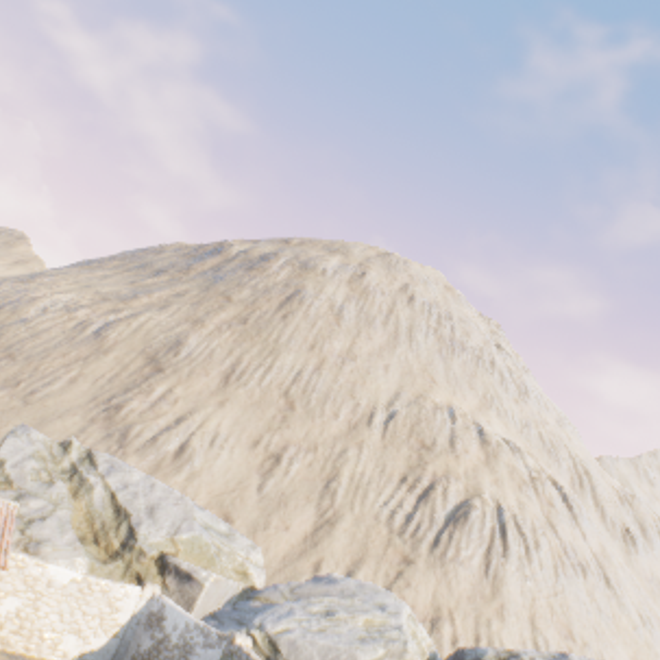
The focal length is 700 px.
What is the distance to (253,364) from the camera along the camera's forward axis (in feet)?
234

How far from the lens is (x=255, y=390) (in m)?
67.9

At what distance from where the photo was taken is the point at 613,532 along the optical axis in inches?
2929

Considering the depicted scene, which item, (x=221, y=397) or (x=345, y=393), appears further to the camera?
(x=345, y=393)

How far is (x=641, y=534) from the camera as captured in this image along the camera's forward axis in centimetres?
7838

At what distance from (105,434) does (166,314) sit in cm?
2280

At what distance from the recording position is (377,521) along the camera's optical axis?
54.8 m

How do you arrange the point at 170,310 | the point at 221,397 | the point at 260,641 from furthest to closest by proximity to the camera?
the point at 170,310
the point at 221,397
the point at 260,641

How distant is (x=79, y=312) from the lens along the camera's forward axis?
78168mm

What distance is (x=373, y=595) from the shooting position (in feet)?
104

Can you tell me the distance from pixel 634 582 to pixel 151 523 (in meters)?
50.5

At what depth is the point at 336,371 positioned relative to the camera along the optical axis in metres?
74.4

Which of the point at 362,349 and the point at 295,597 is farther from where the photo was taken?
the point at 362,349

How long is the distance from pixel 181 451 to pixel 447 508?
21.4 meters

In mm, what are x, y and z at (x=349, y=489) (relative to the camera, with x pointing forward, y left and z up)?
(57907, -1977, -12815)

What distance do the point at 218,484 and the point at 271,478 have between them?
4178mm

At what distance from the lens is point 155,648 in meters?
28.2

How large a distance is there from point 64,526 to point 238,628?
9.29 metres

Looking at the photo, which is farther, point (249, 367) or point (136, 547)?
point (249, 367)

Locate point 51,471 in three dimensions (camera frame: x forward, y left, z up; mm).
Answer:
(35481, 12784, -6572)

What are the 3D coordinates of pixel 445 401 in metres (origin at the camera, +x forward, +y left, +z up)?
(76.87, -13.13, -8.00)

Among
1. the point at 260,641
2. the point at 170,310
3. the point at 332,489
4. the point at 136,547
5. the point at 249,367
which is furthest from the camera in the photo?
the point at 170,310

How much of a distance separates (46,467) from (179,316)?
43.2 metres
